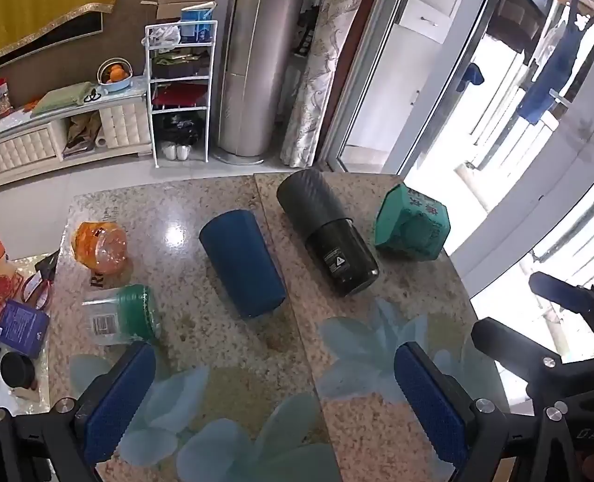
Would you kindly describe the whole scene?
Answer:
Gripper fingers with blue pads reach over a speckled table decorated with pale flower shapes, where several containers and packages are lying. Behind it are a white shelf rack, a tall silvery cylindrical unit and a low cabinet with various things on it. On the right, an open glass door leads to a bright area with hanging clothes.
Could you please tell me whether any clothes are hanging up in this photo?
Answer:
Yes, some clothes are hanging outside the glass door on the right.
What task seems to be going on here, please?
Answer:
Possibly picking up or sorting tabletop items
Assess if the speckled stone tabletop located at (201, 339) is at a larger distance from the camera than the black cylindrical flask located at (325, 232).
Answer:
no
